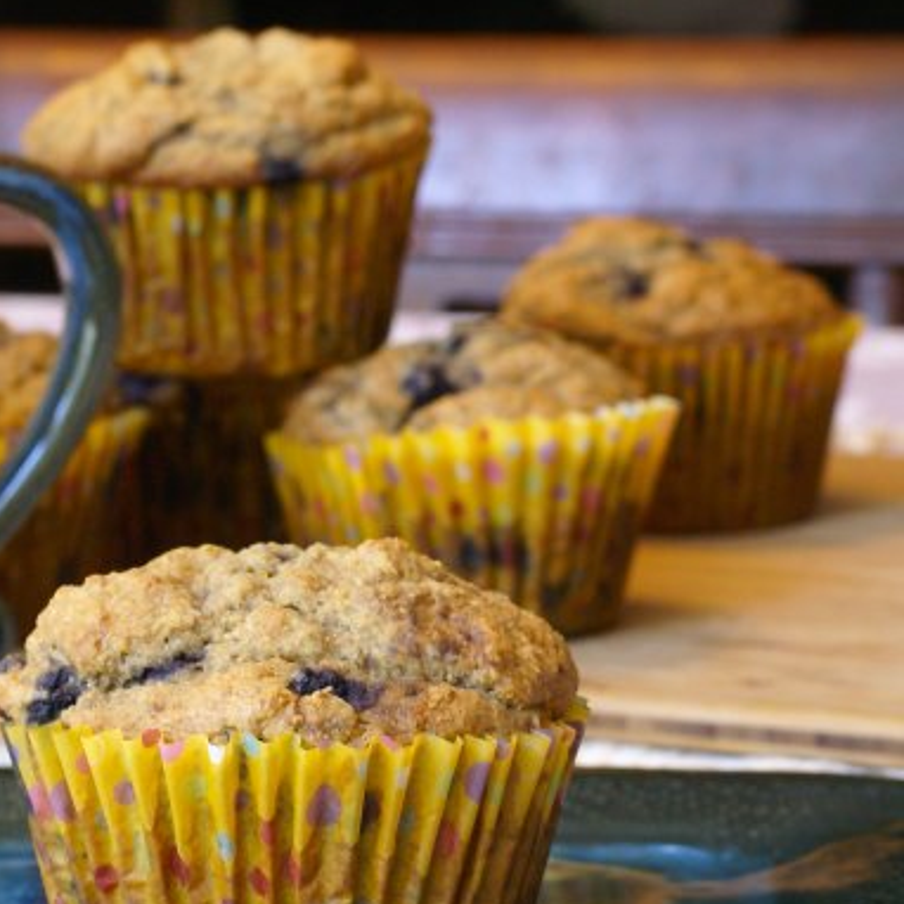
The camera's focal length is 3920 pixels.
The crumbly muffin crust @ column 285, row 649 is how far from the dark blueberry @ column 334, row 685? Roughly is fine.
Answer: Around 9mm, point to point.
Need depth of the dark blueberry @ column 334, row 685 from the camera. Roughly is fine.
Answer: Around 481mm.
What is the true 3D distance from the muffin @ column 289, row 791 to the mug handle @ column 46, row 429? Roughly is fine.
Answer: Roughly 141mm in a straight line.
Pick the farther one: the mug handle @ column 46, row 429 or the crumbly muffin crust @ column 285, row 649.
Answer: The mug handle is more distant.
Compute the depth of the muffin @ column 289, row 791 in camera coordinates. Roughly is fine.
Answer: The muffin @ column 289, row 791 sits about 473mm away.
